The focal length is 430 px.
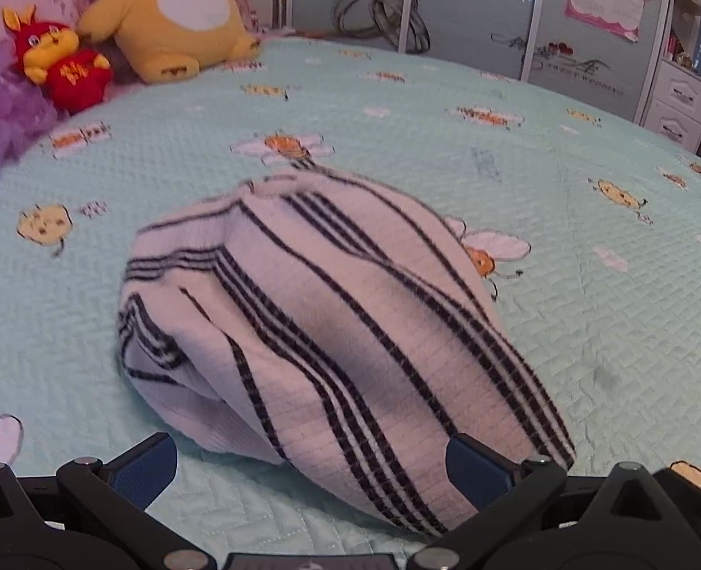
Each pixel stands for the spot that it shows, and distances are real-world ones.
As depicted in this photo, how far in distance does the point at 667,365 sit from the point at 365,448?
343 mm

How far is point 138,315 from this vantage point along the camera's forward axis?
0.25 m

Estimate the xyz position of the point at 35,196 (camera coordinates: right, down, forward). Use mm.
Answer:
(-434, -139, 468)

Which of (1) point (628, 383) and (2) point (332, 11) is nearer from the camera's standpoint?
(1) point (628, 383)

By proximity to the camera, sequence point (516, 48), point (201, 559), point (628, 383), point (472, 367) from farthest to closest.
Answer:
point (516, 48) → point (628, 383) → point (472, 367) → point (201, 559)

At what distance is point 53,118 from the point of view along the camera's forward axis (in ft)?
2.14

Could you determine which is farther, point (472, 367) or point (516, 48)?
point (516, 48)

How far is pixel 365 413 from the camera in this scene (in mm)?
225

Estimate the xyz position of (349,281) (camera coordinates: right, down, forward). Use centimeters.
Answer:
(0.0, -0.2, 24.7)

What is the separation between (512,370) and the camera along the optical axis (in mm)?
209

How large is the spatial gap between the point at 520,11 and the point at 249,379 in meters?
2.32

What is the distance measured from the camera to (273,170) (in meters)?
0.54

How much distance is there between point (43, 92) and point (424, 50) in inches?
76.29

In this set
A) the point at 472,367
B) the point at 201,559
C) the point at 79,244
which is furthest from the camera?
the point at 79,244

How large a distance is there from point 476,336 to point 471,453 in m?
0.11

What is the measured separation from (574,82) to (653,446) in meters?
2.21

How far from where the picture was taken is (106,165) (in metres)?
0.54

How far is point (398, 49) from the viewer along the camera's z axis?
208.5 centimetres

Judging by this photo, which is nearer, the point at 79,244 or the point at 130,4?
the point at 79,244

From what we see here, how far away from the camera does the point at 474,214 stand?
504 mm

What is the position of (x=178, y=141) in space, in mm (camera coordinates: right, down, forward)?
(-264, -234, 608)

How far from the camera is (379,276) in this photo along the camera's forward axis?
0.25 m

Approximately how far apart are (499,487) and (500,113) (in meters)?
0.96
